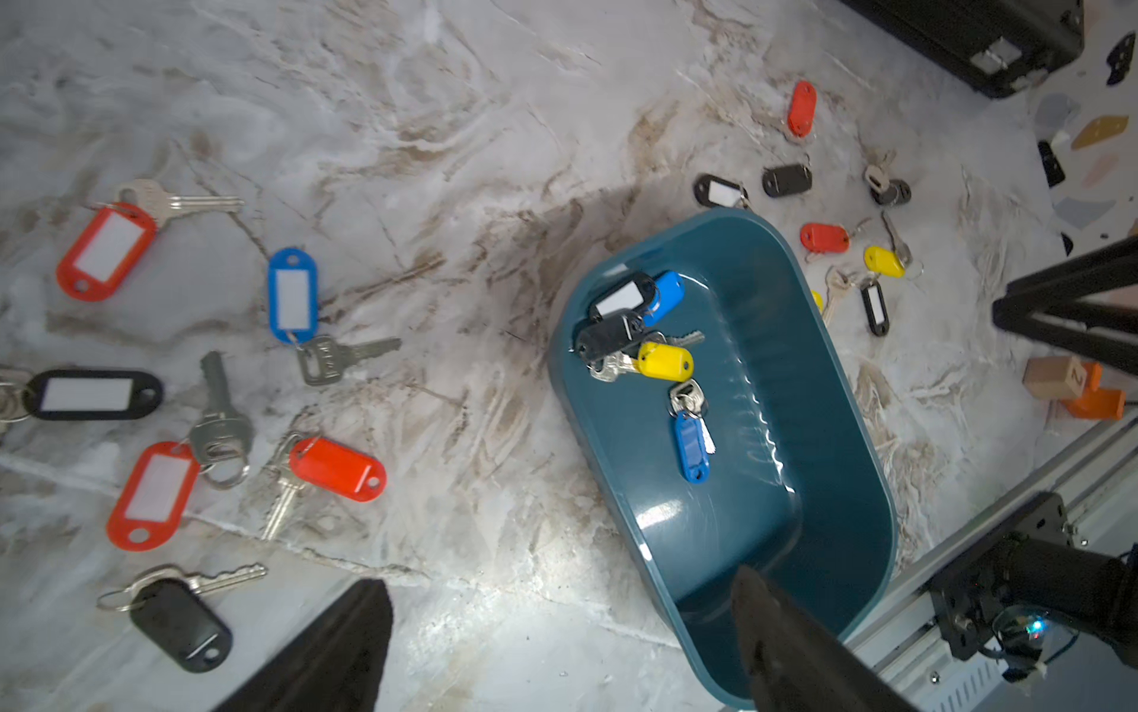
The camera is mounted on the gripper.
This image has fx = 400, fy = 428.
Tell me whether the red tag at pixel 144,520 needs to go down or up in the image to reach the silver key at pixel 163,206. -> Up
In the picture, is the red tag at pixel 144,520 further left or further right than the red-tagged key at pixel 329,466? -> Left
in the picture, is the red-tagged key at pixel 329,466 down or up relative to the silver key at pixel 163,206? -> Down
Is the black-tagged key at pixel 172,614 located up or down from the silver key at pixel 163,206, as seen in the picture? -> Down
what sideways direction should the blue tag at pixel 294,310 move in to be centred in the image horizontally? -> Right
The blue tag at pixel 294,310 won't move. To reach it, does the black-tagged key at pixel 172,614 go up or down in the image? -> Up
